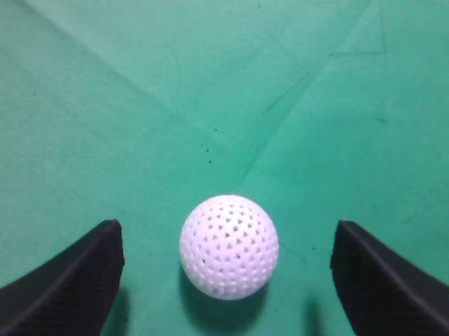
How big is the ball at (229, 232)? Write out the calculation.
Real span ≈ 3.8 cm
Edges: (229, 194), (229, 299)
Span in pixels = 299 - 194 = 105 px
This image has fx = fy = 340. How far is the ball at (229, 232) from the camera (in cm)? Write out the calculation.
Distance from the camera = focal length · real span / span in pixels = 340 · 3.8 / 105 = 12.3 cm
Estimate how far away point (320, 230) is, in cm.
16.8
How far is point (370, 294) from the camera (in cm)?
9.5
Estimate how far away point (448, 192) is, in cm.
17.7
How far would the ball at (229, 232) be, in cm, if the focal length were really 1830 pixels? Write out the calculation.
Distance from the camera = focal length · real span / span in pixels = 1830 · 3.8 / 105 = 66.2 cm
